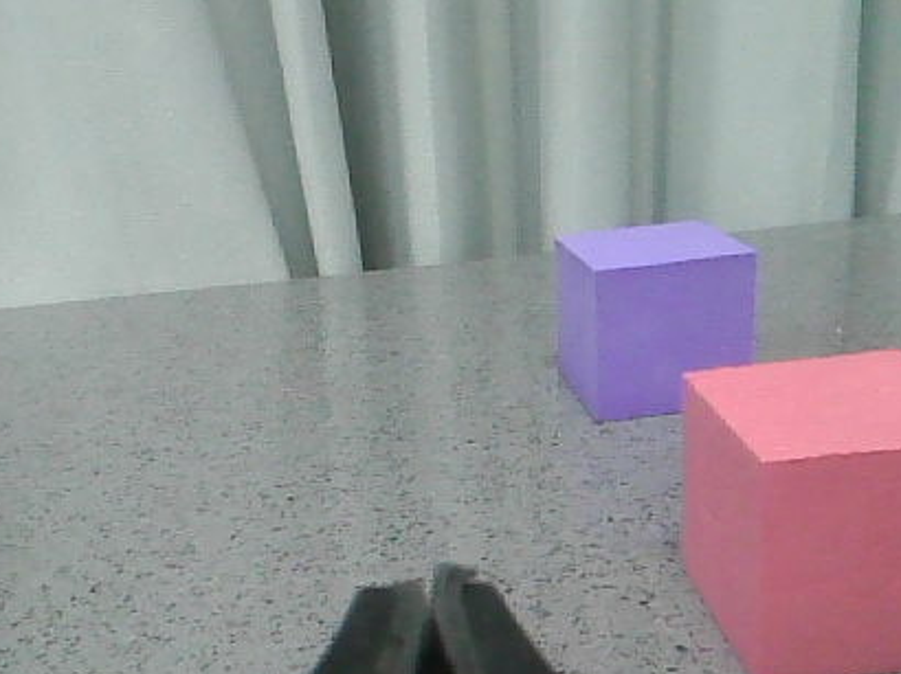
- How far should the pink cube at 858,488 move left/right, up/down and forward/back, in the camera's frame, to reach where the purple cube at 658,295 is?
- Left: 0.9 centimeters, up: 5.8 centimeters, forward: 15.5 centimeters.
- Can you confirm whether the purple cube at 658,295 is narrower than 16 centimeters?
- Yes.
